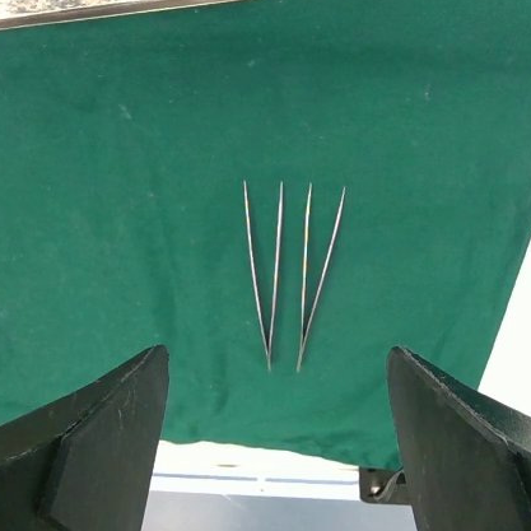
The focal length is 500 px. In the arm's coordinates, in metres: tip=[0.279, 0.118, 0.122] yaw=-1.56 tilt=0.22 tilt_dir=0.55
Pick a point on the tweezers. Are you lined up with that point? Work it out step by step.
Tweezers: at (266, 338)
Going straight down, the gripper lands at: (305, 185)
Error right in the picture ≈ -0.021 m
Error up in the picture ≈ -0.106 m
Picture right, in the arm's axes = (cos(yaw), sin(yaw)) = (cos(-1.56), sin(-1.56)) = (0.011, -1.000)
Picture up, in the arm's axes = (-sin(yaw), cos(yaw)) = (1.000, 0.011)
Move = error right · picture right + error up · picture up = -0.021 · (0.011, -1.000) + (-0.106) · (1.000, 0.011) = (-0.106, 0.020) m
Goal = tip + move = (0.279, 0.118) + (-0.106, 0.020) = (0.173, 0.138) m
Distance to move = √((-0.106)² + 0.020²) = 0.108 m
Lined up (within 0.02 m)? 0.108 ≥ 0.02, so no
